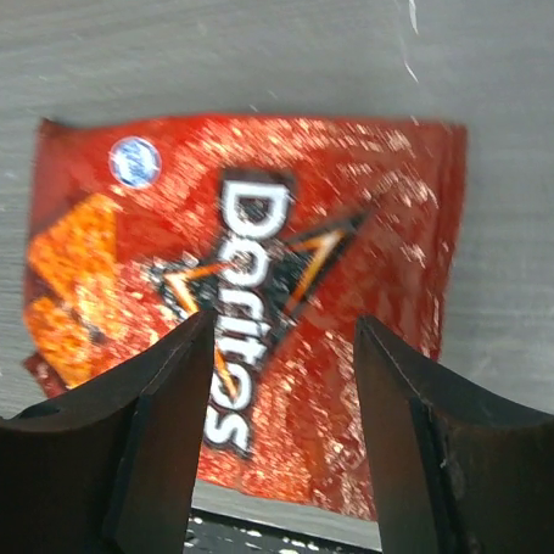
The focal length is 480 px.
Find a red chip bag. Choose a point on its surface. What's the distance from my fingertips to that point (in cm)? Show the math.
Where the fingertips would meet: pixel (282, 324), depth ≈ 14.9 cm
Red chip bag: pixel (300, 225), depth ≈ 20.7 cm
Ahead = object depth - fingertip depth = 20.7 - 14.9 = 5.8 cm
Right of the fingertips ≈ 0.7 cm
Down from the fingertips ≈ -3.6 cm
Distance = √(ahead² + right² + down²) = √(5.8² + 0.7² + (-3.6)²) = 6.9 cm
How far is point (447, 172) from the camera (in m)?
0.20
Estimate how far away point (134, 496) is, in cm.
7.4
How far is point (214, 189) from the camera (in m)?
0.22
